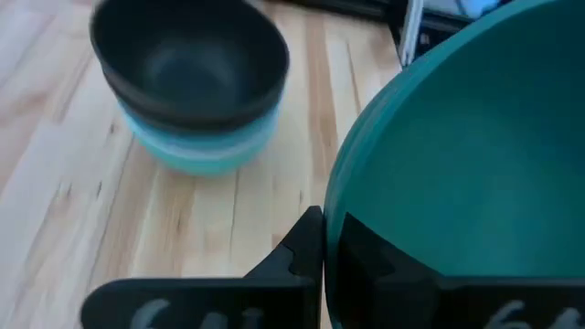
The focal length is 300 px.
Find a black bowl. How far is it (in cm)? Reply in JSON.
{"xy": [192, 53], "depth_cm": 29.3}
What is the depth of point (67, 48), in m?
0.386
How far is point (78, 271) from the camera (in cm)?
26.3
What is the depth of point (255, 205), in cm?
33.5
